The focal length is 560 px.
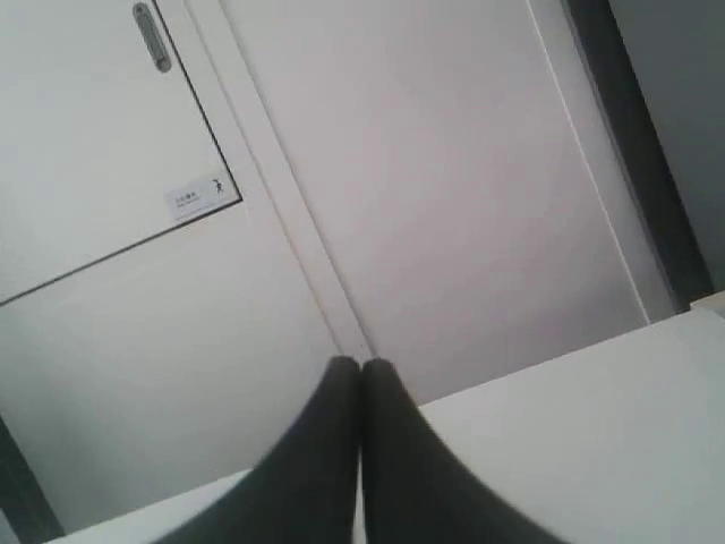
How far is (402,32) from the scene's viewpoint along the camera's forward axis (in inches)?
37.40

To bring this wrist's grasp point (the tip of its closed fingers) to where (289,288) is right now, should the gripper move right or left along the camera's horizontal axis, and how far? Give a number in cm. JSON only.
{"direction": "left", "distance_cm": 13.1}

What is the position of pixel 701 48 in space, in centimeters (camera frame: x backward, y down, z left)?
(-76.8, -27.1, -46.5)

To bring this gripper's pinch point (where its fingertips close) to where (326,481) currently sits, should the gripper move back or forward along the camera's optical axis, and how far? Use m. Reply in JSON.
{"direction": "back", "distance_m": 0.051}

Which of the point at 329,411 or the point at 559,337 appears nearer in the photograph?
the point at 329,411

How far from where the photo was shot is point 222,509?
0.065m

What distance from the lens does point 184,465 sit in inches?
43.08

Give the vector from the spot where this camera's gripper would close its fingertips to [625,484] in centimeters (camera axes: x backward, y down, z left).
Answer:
(-35.8, 17.0, -22.5)

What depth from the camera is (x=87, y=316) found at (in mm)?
1054

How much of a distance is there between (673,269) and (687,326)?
1.079 feet

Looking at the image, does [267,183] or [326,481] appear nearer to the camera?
[326,481]

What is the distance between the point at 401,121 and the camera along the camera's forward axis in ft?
3.214

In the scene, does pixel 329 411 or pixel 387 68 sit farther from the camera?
pixel 387 68

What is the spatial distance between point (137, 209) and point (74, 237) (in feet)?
0.434

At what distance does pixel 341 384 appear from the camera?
0.101m

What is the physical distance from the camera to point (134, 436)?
3.583ft

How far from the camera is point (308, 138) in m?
0.993

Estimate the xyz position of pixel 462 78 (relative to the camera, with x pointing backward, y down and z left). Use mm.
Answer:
(-961, -288, -175)

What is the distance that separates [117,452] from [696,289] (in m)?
1.116

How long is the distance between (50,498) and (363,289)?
2.519 feet

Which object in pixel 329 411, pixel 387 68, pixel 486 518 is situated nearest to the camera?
pixel 486 518

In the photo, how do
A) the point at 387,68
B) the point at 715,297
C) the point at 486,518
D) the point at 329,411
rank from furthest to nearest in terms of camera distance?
the point at 387,68
the point at 715,297
the point at 329,411
the point at 486,518

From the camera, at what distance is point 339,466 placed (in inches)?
2.93

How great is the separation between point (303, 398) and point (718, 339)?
687 mm

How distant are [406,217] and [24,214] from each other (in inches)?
27.11

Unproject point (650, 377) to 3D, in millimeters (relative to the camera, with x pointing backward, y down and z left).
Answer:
(-619, 144, -318)

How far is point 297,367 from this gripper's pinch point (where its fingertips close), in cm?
95.5
